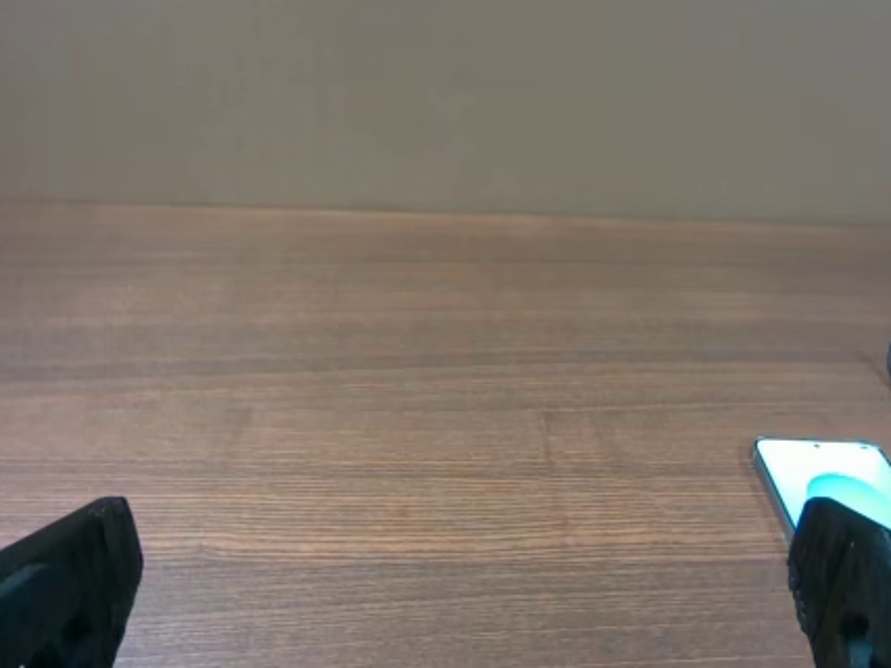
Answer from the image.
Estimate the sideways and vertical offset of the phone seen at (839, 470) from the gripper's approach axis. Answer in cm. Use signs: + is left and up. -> -19.1, -16.4
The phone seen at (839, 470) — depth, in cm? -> 34.9
